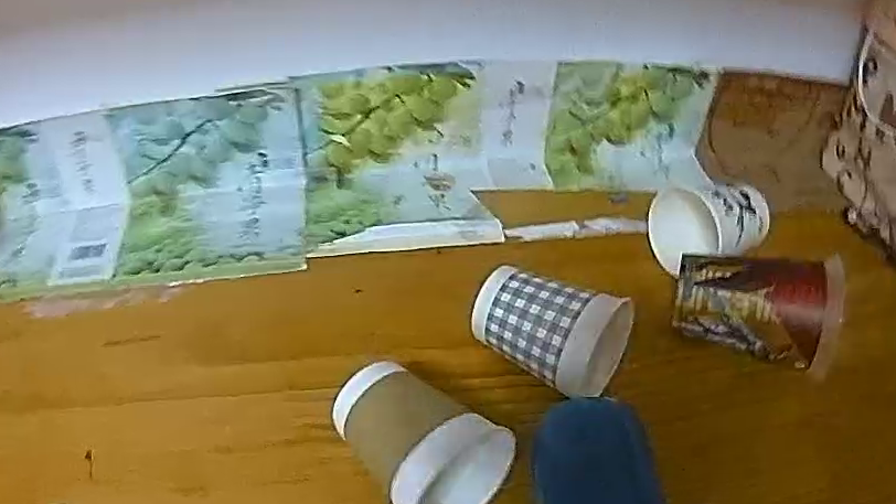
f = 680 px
Suppose someone mistakenly exchanged the positions of the red printed cup at (x=758, y=299) and the blue cup at (x=594, y=502). Would the blue cup at (x=594, y=502) end up on the right or left of the red printed cup at (x=758, y=299) from this camera's view?
Right.
Counting objects from the left edge of the photo, would the red printed cup at (x=758, y=299) be counted before the brown-sleeved paper cup at (x=424, y=448)?
No.
Which image direction, left or right, takes a centred tool toward the blue cup at (x=594, y=502)?
Right.
For the small white cup at (x=704, y=224) and the blue cup at (x=594, y=502) to be equally far from the camera by moving only the blue cup at (x=594, y=502), should the blue cup at (x=594, y=502) go away from the camera or toward the camera?
Away from the camera.
